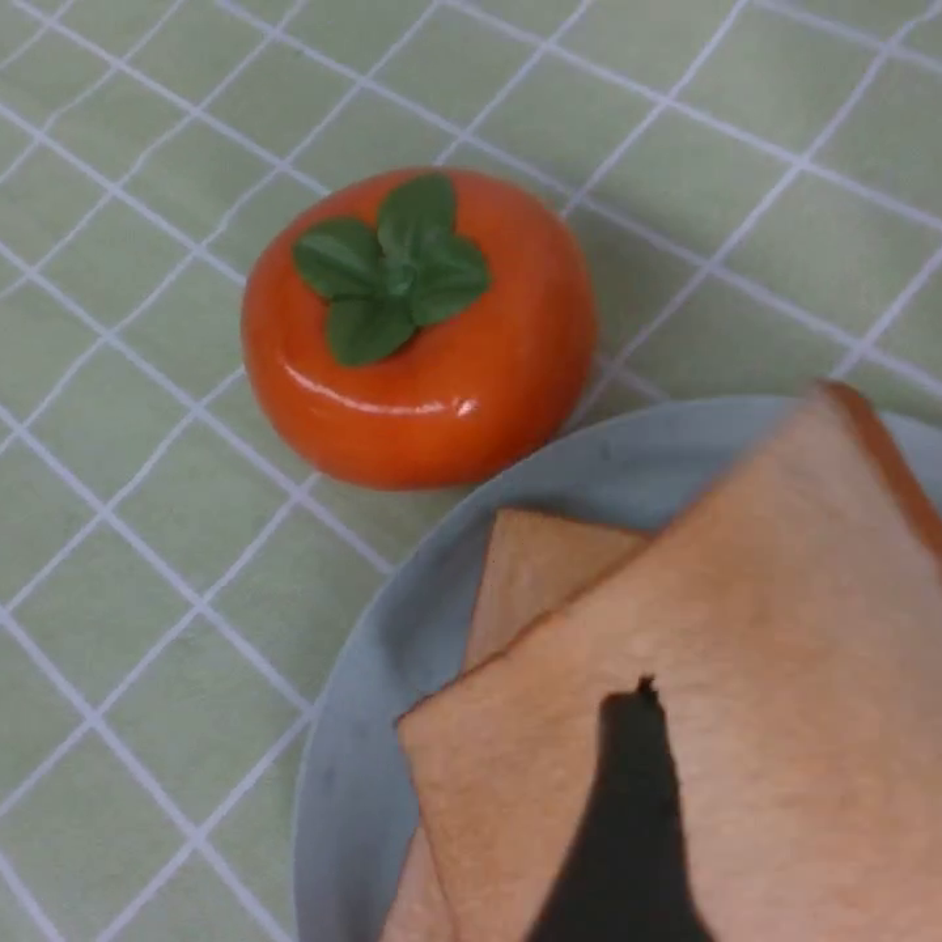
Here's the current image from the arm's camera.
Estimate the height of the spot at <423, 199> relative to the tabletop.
58 mm

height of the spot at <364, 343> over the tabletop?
56 mm

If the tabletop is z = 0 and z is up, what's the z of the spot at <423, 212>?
58 mm

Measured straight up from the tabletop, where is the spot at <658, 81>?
0 mm

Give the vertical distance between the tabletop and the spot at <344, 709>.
18 mm

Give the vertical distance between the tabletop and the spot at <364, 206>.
57 mm

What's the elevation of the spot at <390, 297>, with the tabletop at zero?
57 mm

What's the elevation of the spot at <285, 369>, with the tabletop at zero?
52 mm

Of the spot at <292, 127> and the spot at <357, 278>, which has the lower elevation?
The spot at <292, 127>

